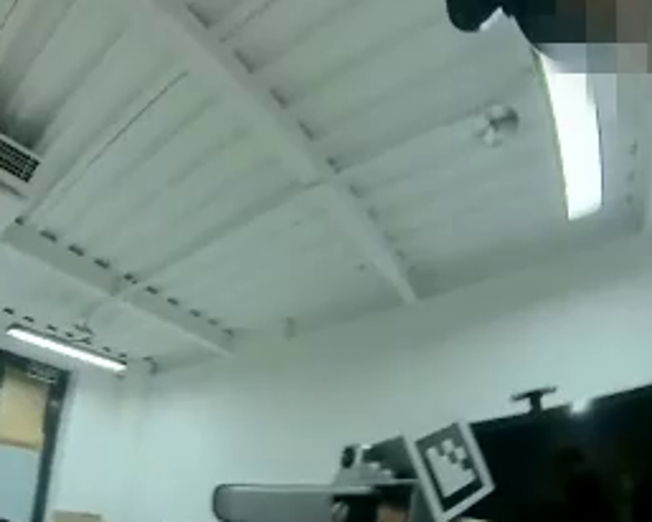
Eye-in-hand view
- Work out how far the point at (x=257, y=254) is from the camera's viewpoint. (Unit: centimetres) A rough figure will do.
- 346 cm
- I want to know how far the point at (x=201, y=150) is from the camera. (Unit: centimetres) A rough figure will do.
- 248 cm
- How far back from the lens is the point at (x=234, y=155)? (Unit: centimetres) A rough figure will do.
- 256 cm
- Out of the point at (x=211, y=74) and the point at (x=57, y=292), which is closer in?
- the point at (x=211, y=74)
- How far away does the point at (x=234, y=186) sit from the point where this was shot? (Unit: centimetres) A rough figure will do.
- 278 cm
